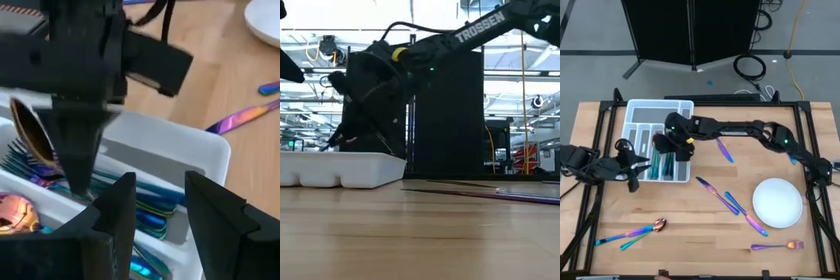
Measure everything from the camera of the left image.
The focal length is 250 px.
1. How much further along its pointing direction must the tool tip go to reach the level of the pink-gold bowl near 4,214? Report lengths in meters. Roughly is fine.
The gripper's remaining advance to be level with the pink-gold bowl near 4,214 is 0.11 m.
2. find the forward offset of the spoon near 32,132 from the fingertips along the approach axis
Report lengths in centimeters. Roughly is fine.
Depth-wise, along the approach, the spoon near 32,132 lies in front of the fingers by 11 cm.
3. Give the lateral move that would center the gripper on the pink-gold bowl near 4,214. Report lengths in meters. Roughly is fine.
Measured sideways from the fingers, the position of the pink-gold bowl near 4,214 is 0.14 m left.
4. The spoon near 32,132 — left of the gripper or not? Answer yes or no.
Yes.
